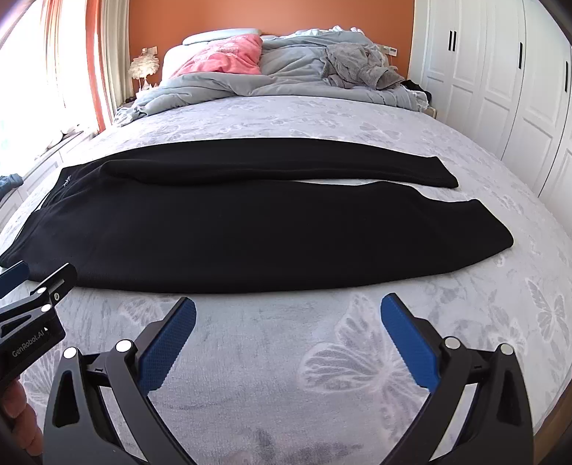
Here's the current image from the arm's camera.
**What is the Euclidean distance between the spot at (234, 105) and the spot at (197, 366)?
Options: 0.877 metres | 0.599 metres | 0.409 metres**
0.877 metres

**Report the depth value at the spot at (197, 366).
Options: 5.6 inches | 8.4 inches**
5.6 inches

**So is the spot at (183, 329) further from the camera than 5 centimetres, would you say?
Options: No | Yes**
Yes

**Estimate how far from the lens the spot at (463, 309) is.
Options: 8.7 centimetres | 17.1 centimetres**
17.1 centimetres

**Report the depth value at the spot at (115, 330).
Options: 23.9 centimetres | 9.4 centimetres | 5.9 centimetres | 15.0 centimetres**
15.0 centimetres

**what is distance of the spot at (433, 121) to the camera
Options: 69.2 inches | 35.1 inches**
35.1 inches

